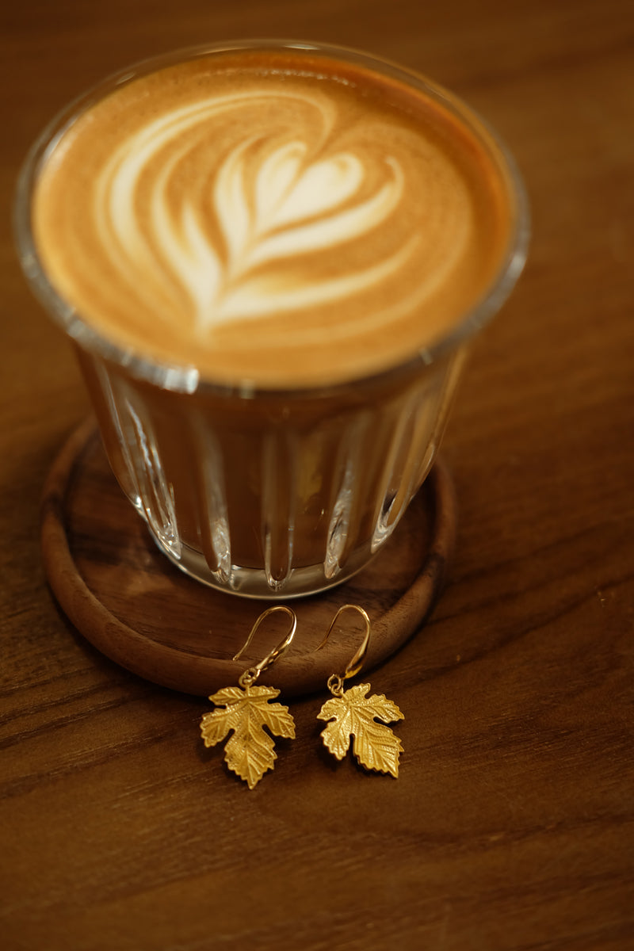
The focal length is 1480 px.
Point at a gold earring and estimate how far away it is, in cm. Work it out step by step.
Position in the image: (250, 713)
Edge pixels: (237, 774), (275, 605)
Size in pixels = sqrt((275 - 237)**2 + (774 - 605)**2) = 173 px
Physical size ~ 3.4 cm
Distance = focal length * physical size / size in pixels = 1480 * 3.4 / 173 = 29.1 cm
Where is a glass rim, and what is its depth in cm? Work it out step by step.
Position in the image: (249, 388)
Edge pixels: (17, 239), (527, 220)
Size in pixels = sqrt((527 - 17)**2 + (239 - 220)**2) = 510 px
Physical size ~ 9.3 cm
Distance = focal length * physical size / size in pixels = 1480 * 9.3 / 510 = 27.0 cm
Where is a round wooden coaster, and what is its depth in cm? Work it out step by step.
Position in the image: (210, 617)
Edge pixels: (44, 563), (427, 612)
Size in pixels = sqrt((427 - 44)**2 + (612 - 563)**2) = 386 px
Physical size ~ 8.1 cm
Distance = focal length * physical size / size in pixels = 1480 * 8.1 / 386 = 31.1 cm
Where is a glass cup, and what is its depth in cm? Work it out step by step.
Position in the image: (262, 441)
Edge pixels: (266, 596), (281, 41)
Size in pixels = sqrt((281 - 266)**2 + (596 - 41)**2) = 555 px
Physical size ~ 10.6 cm
Distance = focal length * physical size / size in pixels = 1480 * 10.6 / 555 = 28.3 cm
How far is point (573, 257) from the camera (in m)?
0.387
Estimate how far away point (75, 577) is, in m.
0.309
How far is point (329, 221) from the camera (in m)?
0.288
